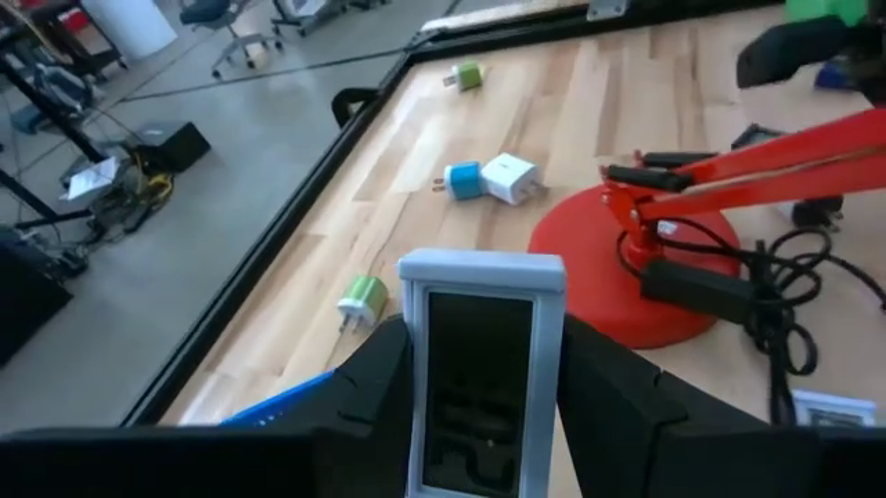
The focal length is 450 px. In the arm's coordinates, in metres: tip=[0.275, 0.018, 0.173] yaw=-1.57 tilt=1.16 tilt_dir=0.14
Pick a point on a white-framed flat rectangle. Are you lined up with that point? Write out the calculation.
White-framed flat rectangle: at (479, 374)
Going straight down, the gripper lands at: (488, 331)
Error right in the picture ≈ -0.001 m
Error up in the picture ≈ -0.015 m
Picture right, in the arm's axes = (cos(yaw), sin(yaw)) = (cos(-1.57), sin(-1.57)) = (0.001, -1.000)
Picture up, in the arm's axes = (-sin(yaw), cos(yaw)) = (1.000, 0.001)
Move = error right × picture right + error up × picture up = -0.001 × (0.001, -1.000) + (-0.015) × (1.000, 0.001) = (-0.015, 0.001) m
Target = tip + move = (0.275, 0.018) + (-0.015, 0.001) = (0.260, 0.019) m
Length of the move = √((-0.015)² + 0.001²) = 0.015 m
Lined up (within 0.02 m)? 0.015 < 0.02, so yes
